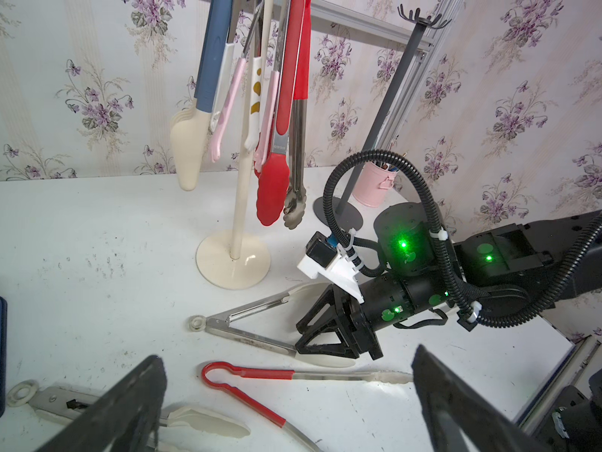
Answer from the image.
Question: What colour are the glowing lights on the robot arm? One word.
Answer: Green

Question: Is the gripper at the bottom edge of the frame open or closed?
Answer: It's open, with a wide gap between the two fingers.

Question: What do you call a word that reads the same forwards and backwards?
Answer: It's called a palindrome.

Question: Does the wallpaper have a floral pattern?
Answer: Yes, the wallpaper has a floral pattern.

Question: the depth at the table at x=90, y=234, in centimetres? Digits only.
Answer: 42.7

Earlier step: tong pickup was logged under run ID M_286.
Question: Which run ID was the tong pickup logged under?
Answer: It was logged under run ID M_286.

